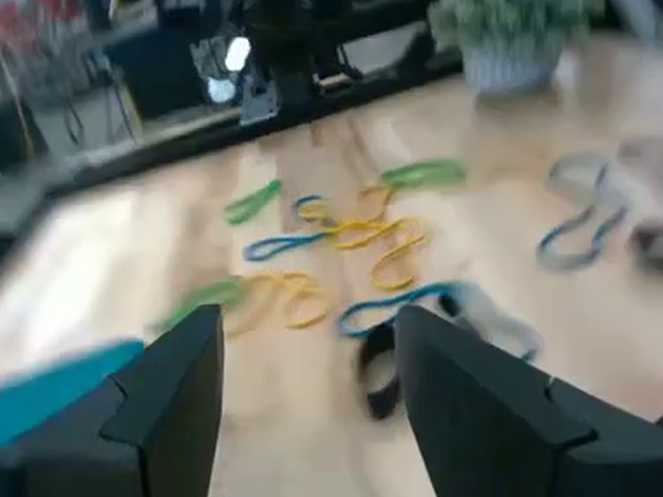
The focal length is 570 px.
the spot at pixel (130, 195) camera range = 18.4in.
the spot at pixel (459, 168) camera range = 14.7in.
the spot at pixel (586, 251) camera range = 11.4in.
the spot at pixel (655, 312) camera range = 9.9in.
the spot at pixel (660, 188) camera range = 12.3in.
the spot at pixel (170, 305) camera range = 13.1in.
